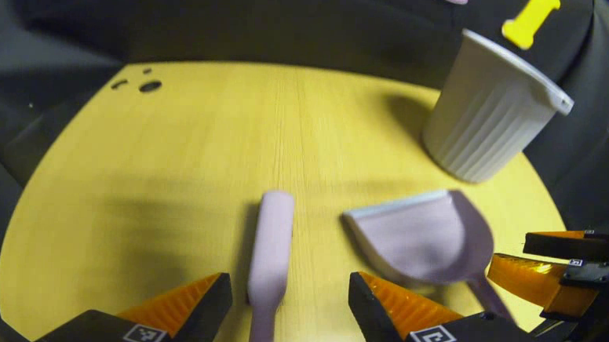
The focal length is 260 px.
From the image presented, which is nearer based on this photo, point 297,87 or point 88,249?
point 88,249

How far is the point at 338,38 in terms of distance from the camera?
0.49 metres

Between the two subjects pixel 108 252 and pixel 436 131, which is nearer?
pixel 108 252

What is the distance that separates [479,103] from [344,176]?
0.24 meters

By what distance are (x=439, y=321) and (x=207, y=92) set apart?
1.698 ft

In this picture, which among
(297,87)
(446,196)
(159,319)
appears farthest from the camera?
(297,87)

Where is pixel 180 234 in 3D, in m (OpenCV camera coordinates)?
(-0.144, 0.085, 0.259)

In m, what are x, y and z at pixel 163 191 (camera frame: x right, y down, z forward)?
(-0.185, 0.032, 0.293)

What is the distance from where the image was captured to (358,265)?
0.895 feet

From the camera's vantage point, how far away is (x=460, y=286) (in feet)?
0.84

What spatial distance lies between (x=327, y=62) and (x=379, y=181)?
376 mm

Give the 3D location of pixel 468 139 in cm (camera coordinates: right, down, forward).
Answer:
(26.2, -5.5, 33.5)

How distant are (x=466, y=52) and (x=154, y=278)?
533 millimetres

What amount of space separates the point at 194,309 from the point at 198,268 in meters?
0.16

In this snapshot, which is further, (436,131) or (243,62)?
(243,62)

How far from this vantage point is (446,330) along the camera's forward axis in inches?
2.58

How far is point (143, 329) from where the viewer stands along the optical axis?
0.203ft

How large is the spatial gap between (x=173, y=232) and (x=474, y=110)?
45.2cm

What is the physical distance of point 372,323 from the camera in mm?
97

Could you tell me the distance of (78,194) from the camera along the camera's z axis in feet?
0.83

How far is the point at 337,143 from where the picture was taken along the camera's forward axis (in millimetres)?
412

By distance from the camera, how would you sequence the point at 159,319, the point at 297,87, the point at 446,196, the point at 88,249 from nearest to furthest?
the point at 159,319
the point at 88,249
the point at 446,196
the point at 297,87

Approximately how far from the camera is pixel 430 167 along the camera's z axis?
409 mm
